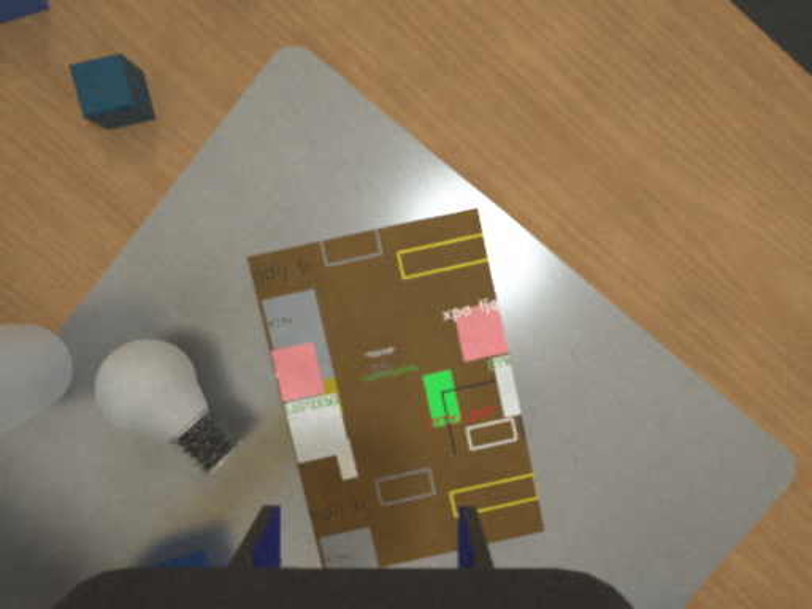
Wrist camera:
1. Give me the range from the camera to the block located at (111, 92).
about 0.254 m
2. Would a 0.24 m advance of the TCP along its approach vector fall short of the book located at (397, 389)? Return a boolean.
false
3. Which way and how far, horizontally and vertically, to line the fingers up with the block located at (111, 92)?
left by 0.131 m, then up by 0.166 m
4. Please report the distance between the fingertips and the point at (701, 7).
about 0.311 m
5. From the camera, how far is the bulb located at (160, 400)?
about 0.250 m
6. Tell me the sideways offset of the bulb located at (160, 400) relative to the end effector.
left by 0.105 m
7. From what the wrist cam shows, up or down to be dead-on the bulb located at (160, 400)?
up
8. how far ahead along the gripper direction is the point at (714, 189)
about 0.137 m
